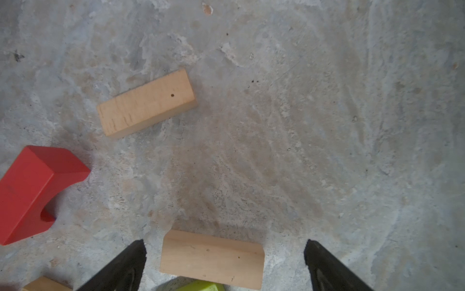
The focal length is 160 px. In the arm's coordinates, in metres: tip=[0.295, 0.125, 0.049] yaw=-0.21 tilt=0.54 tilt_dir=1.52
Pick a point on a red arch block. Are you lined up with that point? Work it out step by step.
Red arch block: at (46, 169)
Where the gripper would land: (226, 226)
Offset right in the image ≈ -0.120 m
Offset up in the image ≈ 0.045 m
Image right, in the arm's axes = (cos(yaw), sin(yaw)) = (cos(-0.21), sin(-0.21)) = (0.978, -0.208)
Image up, in the arm's axes = (-sin(yaw), cos(yaw)) = (0.208, 0.978)
Move = offset right × image right + offset up × image up = -0.120 × (0.978, -0.208) + 0.045 × (0.208, 0.978) = (-0.108, 0.069) m
Goal = tip + move = (0.295, 0.125) + (-0.108, 0.069) = (0.187, 0.194) m
Distance to move = √((-0.108)² + 0.069²) = 0.128 m
Lined up (within 0.02 m)? 0.128 ≥ 0.02, so no
